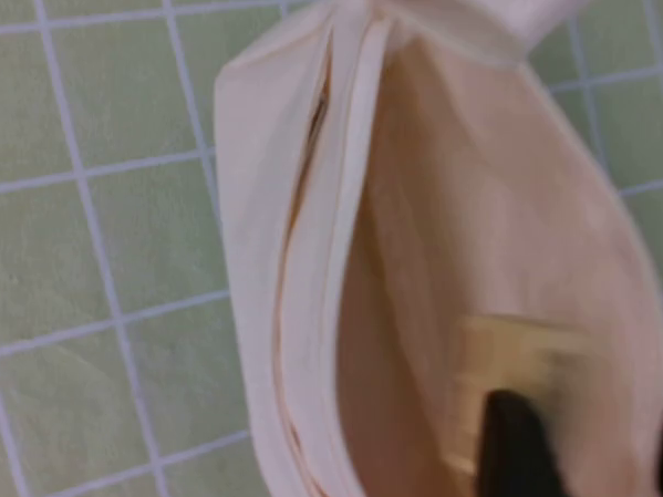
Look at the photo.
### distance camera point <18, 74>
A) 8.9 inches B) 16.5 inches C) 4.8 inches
A

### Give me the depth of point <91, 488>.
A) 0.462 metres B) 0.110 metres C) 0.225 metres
C

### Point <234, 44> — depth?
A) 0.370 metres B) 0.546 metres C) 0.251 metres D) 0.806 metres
C

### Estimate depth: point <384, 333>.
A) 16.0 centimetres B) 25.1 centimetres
B

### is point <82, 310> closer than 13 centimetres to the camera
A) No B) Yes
A

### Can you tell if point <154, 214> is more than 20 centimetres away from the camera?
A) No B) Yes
B

